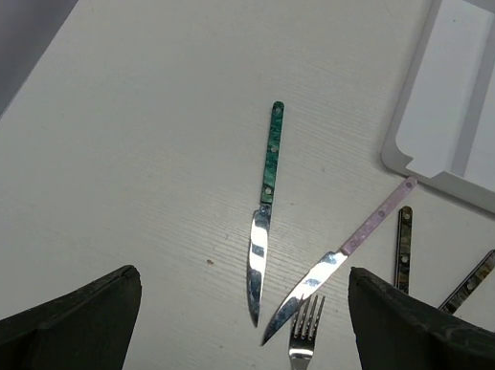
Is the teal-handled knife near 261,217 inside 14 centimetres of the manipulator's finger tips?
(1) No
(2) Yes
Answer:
1
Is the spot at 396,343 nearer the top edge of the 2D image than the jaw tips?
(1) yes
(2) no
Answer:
2
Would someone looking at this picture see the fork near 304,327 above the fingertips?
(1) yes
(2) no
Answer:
2
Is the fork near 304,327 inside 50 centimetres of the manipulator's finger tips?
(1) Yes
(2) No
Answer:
1
